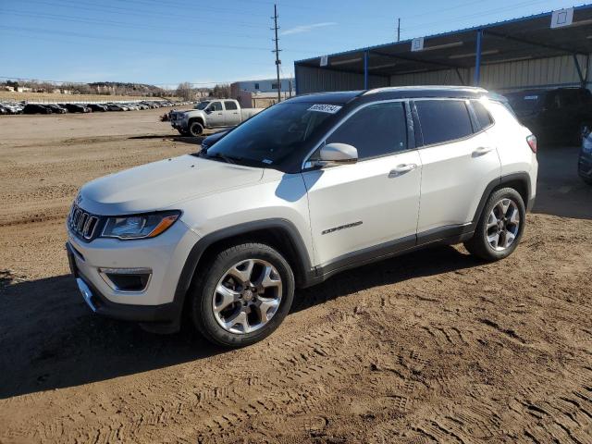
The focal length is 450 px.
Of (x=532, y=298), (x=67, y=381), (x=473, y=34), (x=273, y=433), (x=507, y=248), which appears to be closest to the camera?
(x=273, y=433)

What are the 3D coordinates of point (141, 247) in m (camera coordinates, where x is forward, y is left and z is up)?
(2.78, 0.95, -0.16)

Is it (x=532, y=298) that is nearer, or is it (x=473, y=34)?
(x=532, y=298)

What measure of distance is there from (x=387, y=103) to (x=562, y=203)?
194 inches

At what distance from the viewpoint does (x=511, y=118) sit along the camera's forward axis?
4707 millimetres

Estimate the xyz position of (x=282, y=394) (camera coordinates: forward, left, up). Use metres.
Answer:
(2.74, 0.08, -1.04)

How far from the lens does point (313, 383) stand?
2.84 m

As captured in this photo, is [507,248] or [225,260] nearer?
[225,260]

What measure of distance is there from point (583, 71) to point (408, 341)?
77.8ft

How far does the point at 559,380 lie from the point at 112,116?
52705 millimetres

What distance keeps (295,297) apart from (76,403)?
1931mm

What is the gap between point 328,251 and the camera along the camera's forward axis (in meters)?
3.48

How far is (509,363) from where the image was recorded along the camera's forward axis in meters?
2.95

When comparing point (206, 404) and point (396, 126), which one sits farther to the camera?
point (396, 126)

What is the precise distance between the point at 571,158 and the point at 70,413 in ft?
42.8

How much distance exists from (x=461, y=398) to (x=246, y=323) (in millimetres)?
1460

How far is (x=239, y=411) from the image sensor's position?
2.60m

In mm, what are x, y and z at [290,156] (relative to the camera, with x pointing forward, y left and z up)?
(3396, 38, 489)

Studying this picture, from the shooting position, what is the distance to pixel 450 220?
4203mm

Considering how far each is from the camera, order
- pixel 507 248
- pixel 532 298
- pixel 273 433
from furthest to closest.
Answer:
pixel 507 248 > pixel 532 298 > pixel 273 433

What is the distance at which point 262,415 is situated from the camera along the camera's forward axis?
8.38 ft

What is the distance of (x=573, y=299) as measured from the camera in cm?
384

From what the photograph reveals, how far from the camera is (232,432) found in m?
2.44
